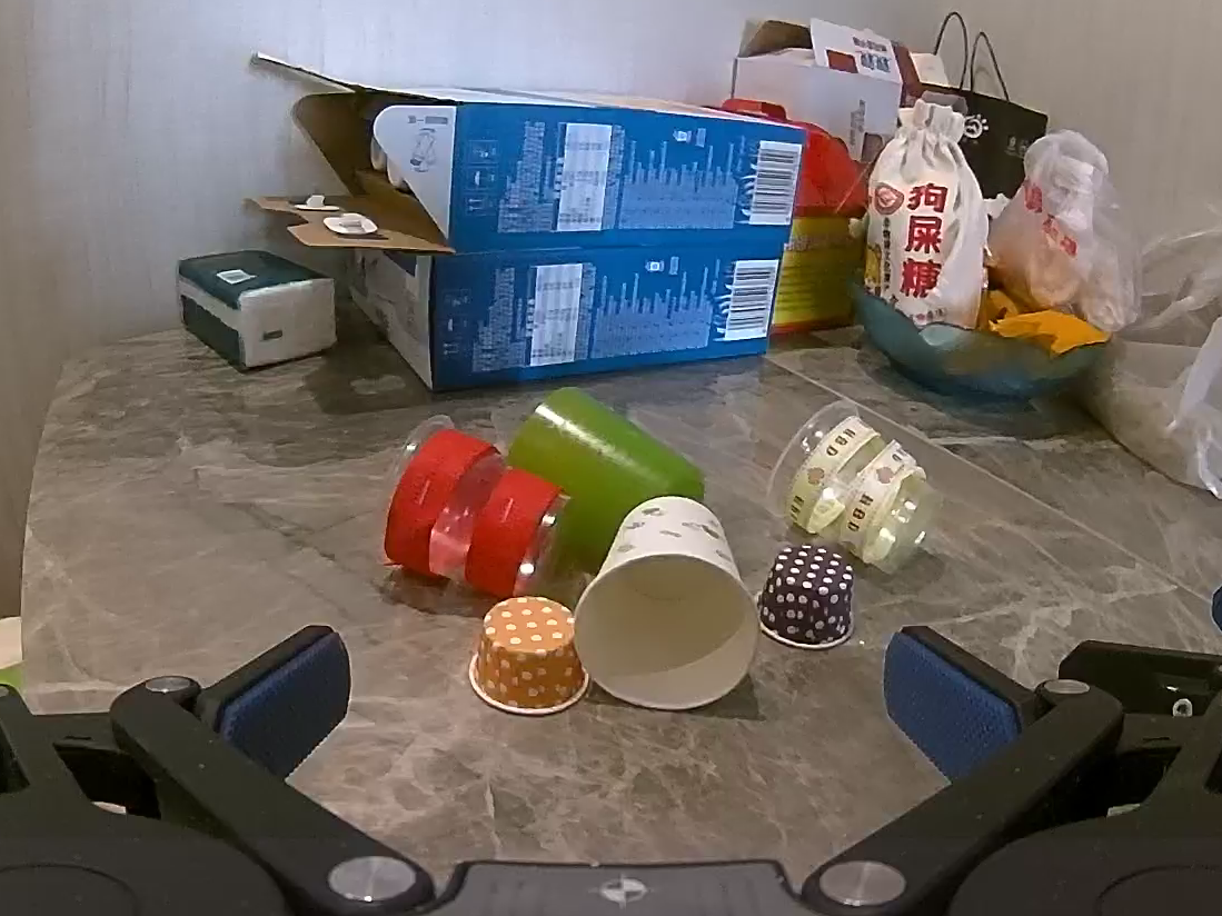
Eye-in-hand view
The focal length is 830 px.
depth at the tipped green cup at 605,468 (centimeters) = 38.5
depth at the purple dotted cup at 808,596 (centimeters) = 35.6
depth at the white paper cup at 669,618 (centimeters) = 30.6
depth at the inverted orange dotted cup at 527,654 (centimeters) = 30.4
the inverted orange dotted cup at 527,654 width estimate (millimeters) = 41
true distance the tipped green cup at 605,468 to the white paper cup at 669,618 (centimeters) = 9.9
